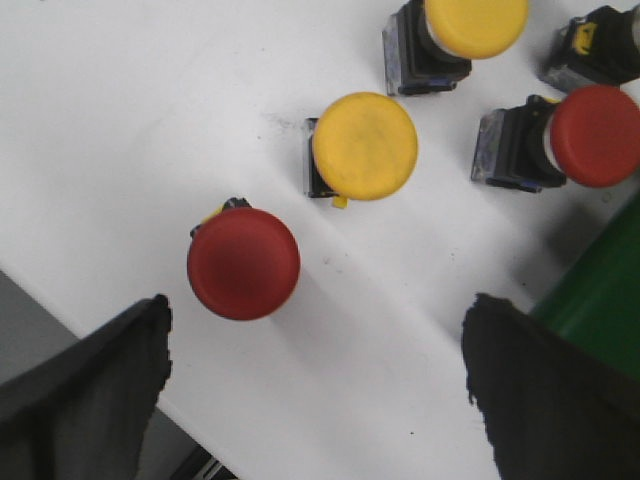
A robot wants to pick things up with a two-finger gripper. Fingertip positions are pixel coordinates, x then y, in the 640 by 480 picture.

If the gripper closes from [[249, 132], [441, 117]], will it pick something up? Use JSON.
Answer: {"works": true}

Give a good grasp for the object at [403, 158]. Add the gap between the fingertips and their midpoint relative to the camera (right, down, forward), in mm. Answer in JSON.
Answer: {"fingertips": [[316, 87], [384, 221]], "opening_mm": 62, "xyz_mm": [12, -26, 202]}

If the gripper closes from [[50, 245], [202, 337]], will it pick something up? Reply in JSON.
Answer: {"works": false, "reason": "slips"}

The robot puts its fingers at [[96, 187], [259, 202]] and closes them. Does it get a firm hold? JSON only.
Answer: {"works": false, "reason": "finger_hits_object"}

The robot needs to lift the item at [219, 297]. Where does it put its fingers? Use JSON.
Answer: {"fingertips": [[165, 247], [320, 264]]}

